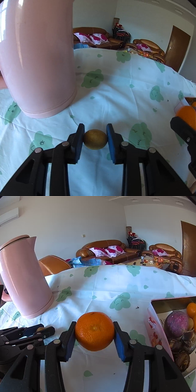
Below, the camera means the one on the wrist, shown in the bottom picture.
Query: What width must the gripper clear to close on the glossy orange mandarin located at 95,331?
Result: 4.2cm
